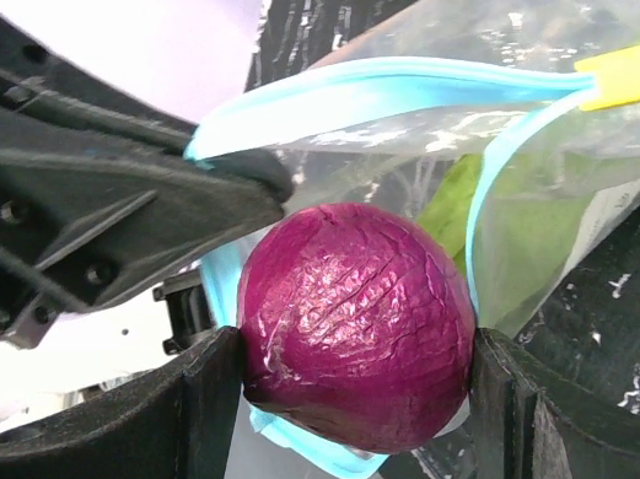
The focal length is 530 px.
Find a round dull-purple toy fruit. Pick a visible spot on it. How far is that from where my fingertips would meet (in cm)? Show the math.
Where the fingertips would meet: pixel (357, 338), depth ≈ 14.9 cm
Round dull-purple toy fruit: pixel (355, 311), depth ≈ 12.6 cm
Ahead = object depth - fingertip depth = 12.6 - 14.9 = -2.3 cm
Right of the fingertips ≈ 0.1 cm
Down from the fingertips ≈ -0.9 cm
Straight-line distance = √(ahead² + right² + down²) = √((-2.3)² + 0.1² + (-0.9)²) = 2.5 cm
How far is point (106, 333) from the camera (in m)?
0.423
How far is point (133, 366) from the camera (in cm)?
42.0
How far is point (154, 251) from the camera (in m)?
0.167
